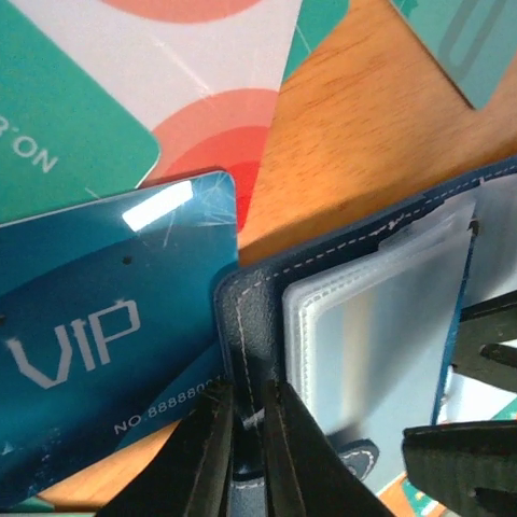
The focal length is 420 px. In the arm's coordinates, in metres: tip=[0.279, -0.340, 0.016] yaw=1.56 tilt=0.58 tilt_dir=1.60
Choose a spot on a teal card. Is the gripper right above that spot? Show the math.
Teal card: pixel (472, 37)
Spot straight below the gripper: (248, 404)
Gap right in the picture: about 0.060 m
Gap up in the picture: about 0.076 m
Picture right, in the arm's axes = (cos(yaw), sin(yaw)) = (cos(1.56), sin(1.56)) = (0.011, 1.000)
Picture up, in the arm's axes = (-sin(yaw), cos(yaw)) = (-1.000, 0.011)
Move = gap right * picture right + gap up * picture up = 0.060 * (0.011, 1.000) + 0.076 * (-1.000, 0.011) = (-0.075, 0.061) m
Target = tip + move = (0.279, -0.340) + (-0.075, 0.061) = (0.204, -0.279) m
Length of the move = sqrt((-0.075)^2 + 0.061^2) = 0.097 m
Lined up (within 0.02 m)? 0.097 >= 0.02, so no
